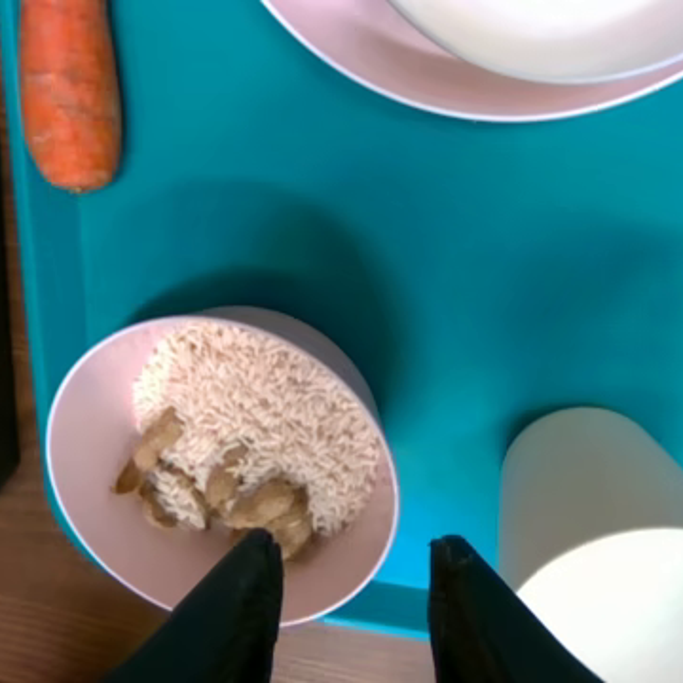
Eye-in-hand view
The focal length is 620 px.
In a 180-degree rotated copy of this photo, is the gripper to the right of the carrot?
no
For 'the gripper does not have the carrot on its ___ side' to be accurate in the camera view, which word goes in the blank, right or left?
right
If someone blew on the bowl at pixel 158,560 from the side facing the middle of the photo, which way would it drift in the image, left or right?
left
